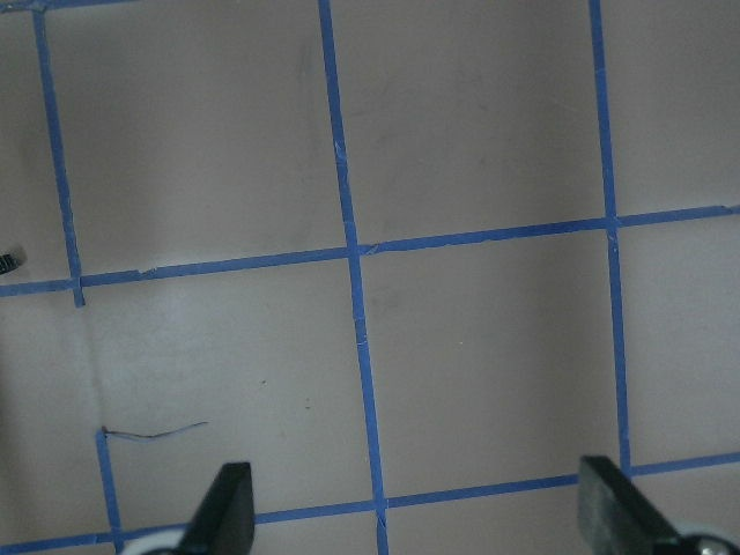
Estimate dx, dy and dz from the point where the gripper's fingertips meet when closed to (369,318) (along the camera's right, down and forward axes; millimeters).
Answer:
(-15, -20, 331)

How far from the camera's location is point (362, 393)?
49.8 cm

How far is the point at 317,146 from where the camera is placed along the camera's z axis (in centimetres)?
47.4

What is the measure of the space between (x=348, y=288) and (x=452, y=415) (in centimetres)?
15.5

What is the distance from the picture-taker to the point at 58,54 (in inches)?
18.00

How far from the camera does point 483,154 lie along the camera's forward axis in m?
0.481

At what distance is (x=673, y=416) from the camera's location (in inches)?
20.23

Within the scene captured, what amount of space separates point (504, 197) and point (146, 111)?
12.74 inches

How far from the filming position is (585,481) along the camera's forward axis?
14.0cm

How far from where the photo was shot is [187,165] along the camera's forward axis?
0.471m

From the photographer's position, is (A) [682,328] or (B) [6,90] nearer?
(B) [6,90]

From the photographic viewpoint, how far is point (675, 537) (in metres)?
0.110

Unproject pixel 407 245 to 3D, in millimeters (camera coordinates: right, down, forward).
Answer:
(32, -29, 487)

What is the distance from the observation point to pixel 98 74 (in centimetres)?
46.0

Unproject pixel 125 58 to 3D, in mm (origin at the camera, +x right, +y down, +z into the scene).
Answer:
(-212, -188, 460)

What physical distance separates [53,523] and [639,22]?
2.305ft

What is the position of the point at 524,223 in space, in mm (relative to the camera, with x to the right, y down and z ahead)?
(138, -49, 489)

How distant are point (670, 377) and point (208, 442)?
43.7 cm

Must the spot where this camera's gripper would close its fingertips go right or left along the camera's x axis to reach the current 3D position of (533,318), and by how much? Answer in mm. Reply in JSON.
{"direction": "right", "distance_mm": 137}

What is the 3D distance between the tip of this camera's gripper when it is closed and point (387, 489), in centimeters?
37.6

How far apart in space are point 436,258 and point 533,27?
0.220 metres

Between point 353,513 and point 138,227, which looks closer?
point 138,227

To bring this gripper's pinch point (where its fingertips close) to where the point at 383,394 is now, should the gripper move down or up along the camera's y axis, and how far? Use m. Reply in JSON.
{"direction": "down", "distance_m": 0.051}

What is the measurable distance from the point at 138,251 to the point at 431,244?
0.858 feet

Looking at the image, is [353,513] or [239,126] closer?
[239,126]
